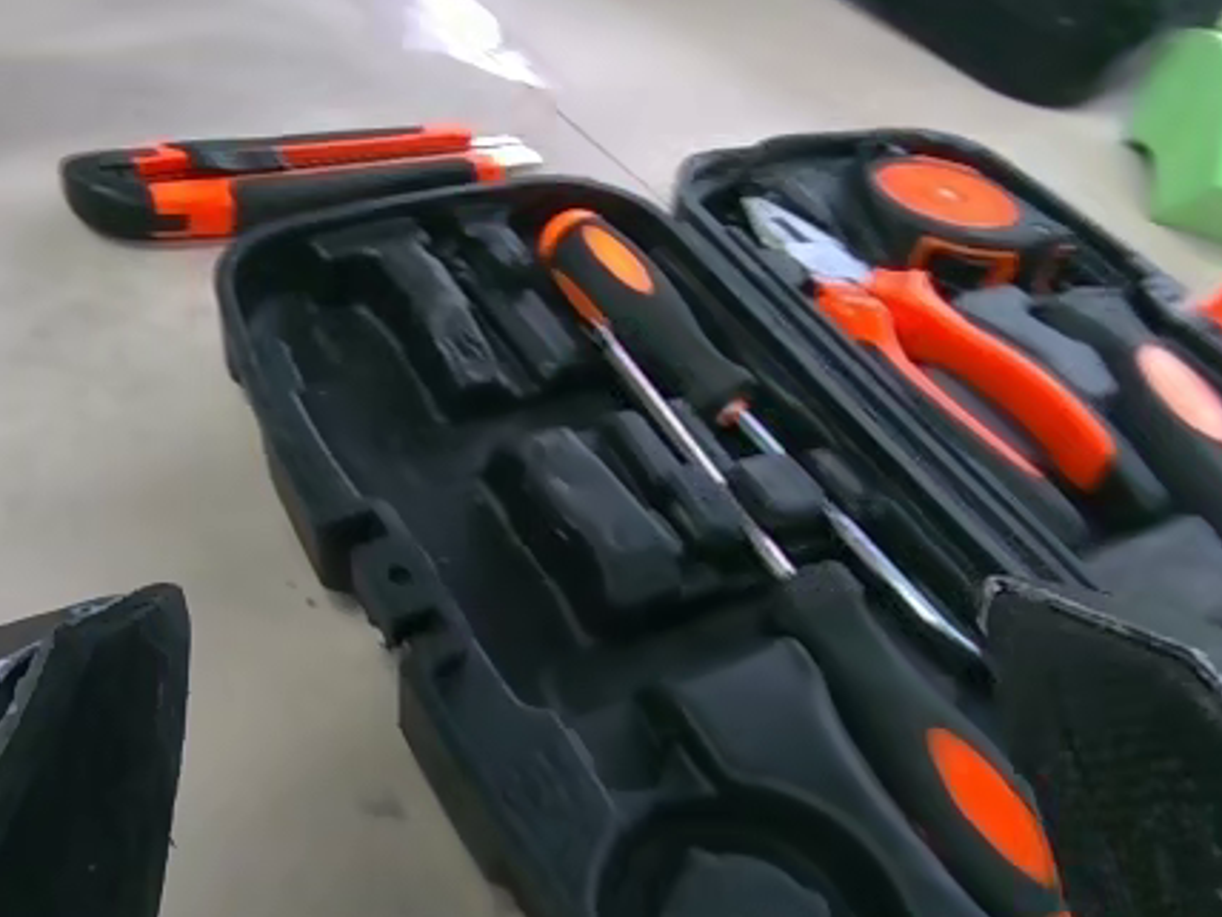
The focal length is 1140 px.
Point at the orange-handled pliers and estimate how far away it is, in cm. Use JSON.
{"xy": [895, 312], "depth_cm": 32.0}
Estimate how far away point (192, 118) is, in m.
0.376
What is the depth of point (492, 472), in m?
0.273
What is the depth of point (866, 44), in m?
0.503
